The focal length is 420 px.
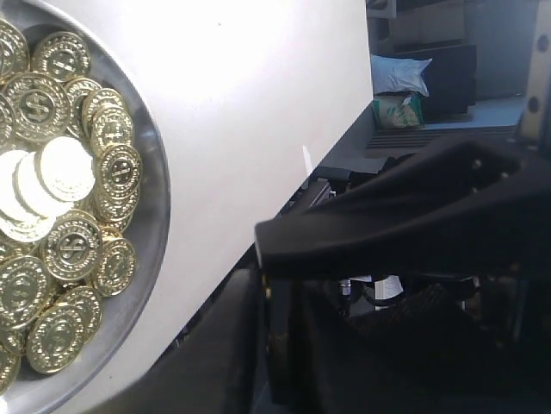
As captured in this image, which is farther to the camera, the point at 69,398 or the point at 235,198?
the point at 235,198

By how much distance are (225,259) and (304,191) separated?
0.642 ft

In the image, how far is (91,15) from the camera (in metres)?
0.25

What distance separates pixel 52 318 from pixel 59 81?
0.13 metres

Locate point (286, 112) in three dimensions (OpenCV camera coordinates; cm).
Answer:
(1.5, -8.8, 49.7)

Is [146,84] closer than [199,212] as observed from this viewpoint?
Yes

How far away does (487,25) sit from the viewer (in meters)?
3.76

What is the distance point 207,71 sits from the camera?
1.170ft

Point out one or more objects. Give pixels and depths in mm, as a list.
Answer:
- coins (73, 246): 236 mm
- plate (157, 224): 293 mm

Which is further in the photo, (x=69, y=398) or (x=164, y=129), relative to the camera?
(x=164, y=129)

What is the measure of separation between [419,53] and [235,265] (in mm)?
4019

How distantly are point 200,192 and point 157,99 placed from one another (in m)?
0.08

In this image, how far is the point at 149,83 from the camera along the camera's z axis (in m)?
0.30

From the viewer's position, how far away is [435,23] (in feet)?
12.94

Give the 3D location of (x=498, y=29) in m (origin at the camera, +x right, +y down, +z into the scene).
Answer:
(1.954, -1.374, 3.733)

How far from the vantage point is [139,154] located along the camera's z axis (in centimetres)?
27.6

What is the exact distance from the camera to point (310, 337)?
8.2cm

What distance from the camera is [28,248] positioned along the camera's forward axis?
0.22m
